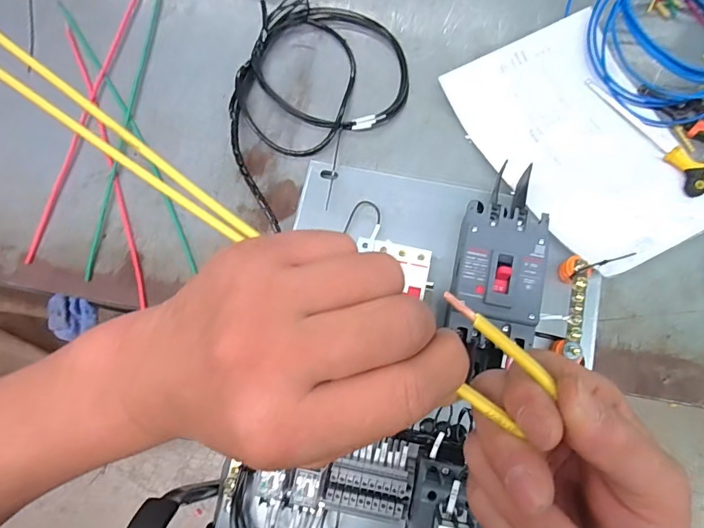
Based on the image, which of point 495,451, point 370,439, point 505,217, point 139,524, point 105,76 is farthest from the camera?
point 105,76

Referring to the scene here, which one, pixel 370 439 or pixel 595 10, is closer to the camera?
pixel 370 439

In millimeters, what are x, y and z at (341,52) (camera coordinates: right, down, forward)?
(-9, -257, 540)

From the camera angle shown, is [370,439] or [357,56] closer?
[370,439]

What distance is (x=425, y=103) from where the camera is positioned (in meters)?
0.506

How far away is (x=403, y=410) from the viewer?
0.463 feet

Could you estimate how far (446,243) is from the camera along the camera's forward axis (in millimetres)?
450

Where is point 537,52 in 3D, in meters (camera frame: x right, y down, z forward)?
(0.223, -0.251, 0.504)

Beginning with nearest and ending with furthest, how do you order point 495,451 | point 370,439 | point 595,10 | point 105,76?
point 370,439, point 495,451, point 595,10, point 105,76

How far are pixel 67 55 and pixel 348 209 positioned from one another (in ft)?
1.348

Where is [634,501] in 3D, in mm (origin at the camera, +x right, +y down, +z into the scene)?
(112, 94, 157)

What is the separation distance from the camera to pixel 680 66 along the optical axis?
470 millimetres

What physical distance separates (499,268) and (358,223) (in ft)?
0.520

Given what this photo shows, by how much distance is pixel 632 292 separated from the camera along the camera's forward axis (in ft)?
1.407

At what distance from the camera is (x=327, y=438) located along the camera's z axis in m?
0.137

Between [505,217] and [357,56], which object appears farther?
[357,56]

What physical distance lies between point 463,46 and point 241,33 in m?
0.275

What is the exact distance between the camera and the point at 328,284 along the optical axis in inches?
5.91

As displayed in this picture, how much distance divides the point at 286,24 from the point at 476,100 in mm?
251

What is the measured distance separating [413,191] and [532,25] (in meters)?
0.274

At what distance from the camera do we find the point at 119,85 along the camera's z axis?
21.98 inches

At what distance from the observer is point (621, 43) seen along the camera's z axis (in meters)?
0.488

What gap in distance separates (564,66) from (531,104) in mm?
65
